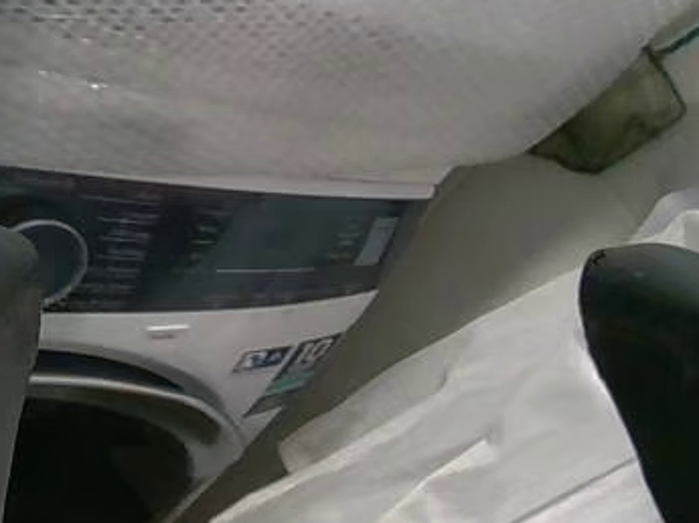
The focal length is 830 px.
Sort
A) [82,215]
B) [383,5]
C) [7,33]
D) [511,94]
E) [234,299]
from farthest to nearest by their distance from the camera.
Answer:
[234,299]
[511,94]
[82,215]
[383,5]
[7,33]

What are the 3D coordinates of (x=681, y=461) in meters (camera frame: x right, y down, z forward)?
(0.032, 0.019, 0.088)

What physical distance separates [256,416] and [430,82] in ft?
1.189

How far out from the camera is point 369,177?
503mm

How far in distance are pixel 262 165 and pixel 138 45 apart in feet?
0.431

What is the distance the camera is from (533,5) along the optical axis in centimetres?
36.8

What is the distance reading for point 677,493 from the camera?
3.54 inches

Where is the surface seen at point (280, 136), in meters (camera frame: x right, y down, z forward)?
(-0.034, -0.060, 0.394)

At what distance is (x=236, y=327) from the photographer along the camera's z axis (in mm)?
533

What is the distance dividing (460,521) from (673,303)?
48.3cm

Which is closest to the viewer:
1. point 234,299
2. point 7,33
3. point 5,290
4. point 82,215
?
point 5,290

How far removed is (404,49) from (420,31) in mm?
11

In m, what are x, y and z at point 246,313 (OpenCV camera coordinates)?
(-0.067, 0.033, 0.528)

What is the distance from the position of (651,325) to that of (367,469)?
51.9 centimetres

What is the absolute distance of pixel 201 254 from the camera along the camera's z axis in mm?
461

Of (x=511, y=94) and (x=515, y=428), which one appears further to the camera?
(x=515, y=428)

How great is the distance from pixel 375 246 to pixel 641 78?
0.212 m

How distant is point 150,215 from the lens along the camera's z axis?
416 millimetres

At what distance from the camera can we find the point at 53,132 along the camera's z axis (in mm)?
323

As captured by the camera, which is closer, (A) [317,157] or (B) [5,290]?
(B) [5,290]

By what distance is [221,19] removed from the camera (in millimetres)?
297

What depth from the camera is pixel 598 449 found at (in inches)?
19.67
